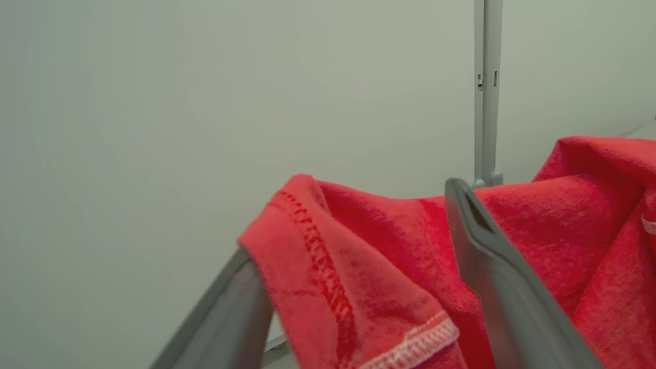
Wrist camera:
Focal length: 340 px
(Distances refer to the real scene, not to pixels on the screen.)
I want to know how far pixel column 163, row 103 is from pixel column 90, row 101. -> It's about 8.1 centimeters.
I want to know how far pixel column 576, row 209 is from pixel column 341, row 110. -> It's about 48.9 centimeters.
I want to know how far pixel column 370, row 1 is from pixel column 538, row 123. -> It's about 59.3 centimeters.
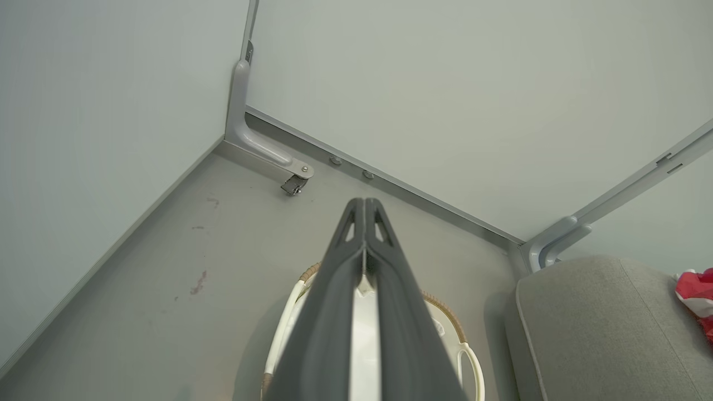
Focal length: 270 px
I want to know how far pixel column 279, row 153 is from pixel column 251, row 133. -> It's about 7.3 centimeters.
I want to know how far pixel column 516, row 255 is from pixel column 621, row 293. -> It's about 43.4 centimeters.
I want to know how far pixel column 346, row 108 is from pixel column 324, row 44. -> It's about 14.3 centimeters.
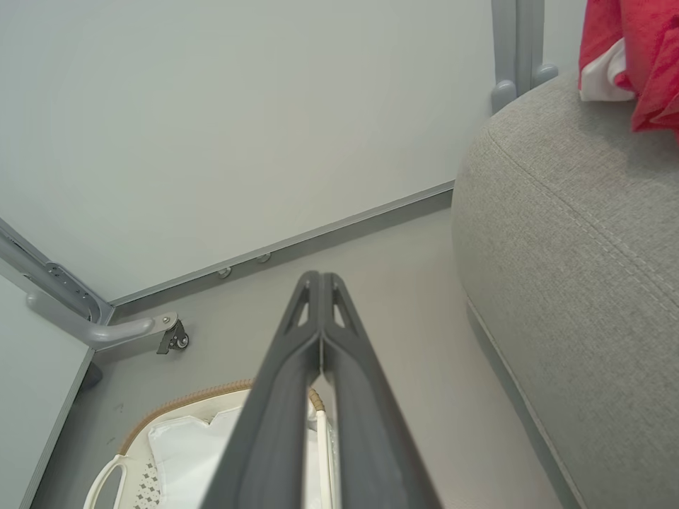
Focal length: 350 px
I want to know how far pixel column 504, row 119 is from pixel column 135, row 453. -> It's about 58.9 centimeters.
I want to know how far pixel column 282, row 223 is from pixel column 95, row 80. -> It's about 39.9 centimeters.
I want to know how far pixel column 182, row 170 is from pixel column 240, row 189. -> It's about 10.9 centimeters.
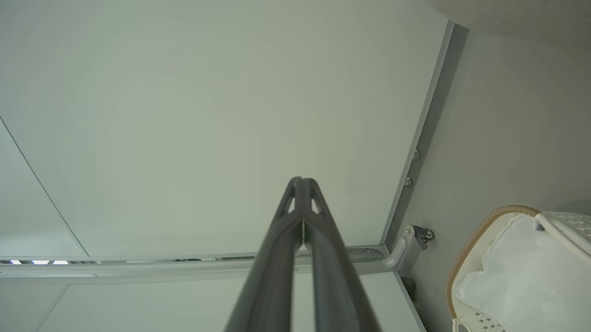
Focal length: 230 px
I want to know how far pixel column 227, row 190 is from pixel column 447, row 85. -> It's about 72.3 centimeters.
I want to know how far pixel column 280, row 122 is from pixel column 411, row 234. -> It's about 54.0 centimeters.
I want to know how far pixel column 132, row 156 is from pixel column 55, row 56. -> It's about 27.9 centimeters.
